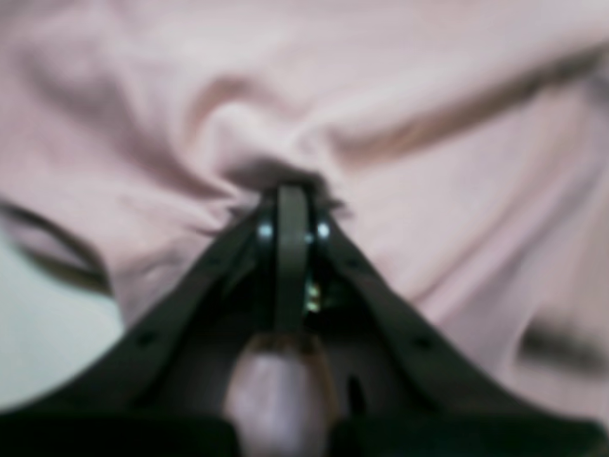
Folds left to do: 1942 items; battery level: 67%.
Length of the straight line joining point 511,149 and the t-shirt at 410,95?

5.4 centimetres

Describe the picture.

A blurry close-up shows dark gripper jaws against crumpled pale pink fabric, with a light surface at the left.

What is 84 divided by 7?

84 divided by 7 is 12.

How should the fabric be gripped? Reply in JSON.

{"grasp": "pinch a raised fold", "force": "gentle", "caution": "avoid snagging the cloth"}

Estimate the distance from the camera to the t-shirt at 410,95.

14.0 centimetres

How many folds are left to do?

There are 1942 items left to fold.

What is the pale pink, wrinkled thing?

A piece of crumpled fabric

